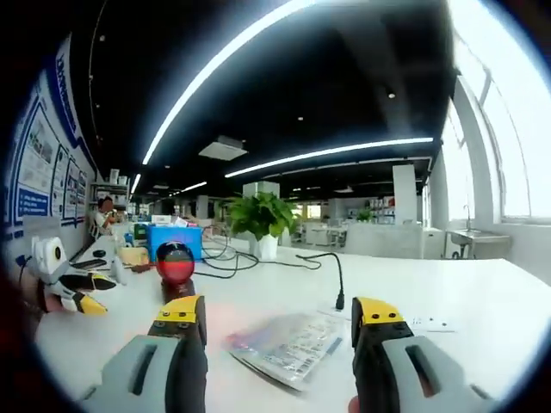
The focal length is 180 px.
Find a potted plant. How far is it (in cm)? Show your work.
Position in the image: (263, 214)
Endpoints: (230, 204), (280, 234)
Span in pixels = √((280 − 230)² + (234 − 204)²) = 58 px
Real span ≈ 26.3 cm
Distance from the camera = focal length × real span / span in pixels = 180 × 26.3 / 58 = 81.6 cm
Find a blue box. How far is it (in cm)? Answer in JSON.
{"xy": [188, 236], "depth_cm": 64.2}
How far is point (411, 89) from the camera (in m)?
1.691
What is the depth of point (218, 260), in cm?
73.8
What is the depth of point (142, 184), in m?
5.296
